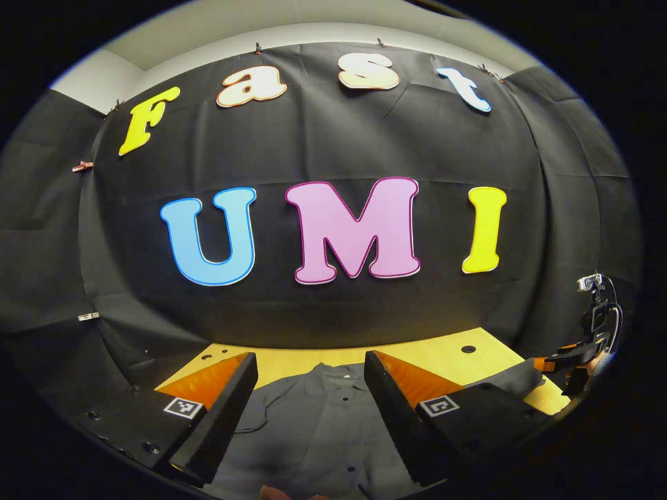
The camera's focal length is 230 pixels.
Which one is deeper in the image, pixel [212, 346] or pixel [453, 317]? pixel [212, 346]
Which one is deeper in the image, pixel [486, 335] or pixel [260, 98]? pixel [486, 335]
How much distance separates the camera from pixel [422, 299], in cm? Digits only. 63.2
camera to pixel [320, 237] distance pls
Use cm. Digits only. 58.3
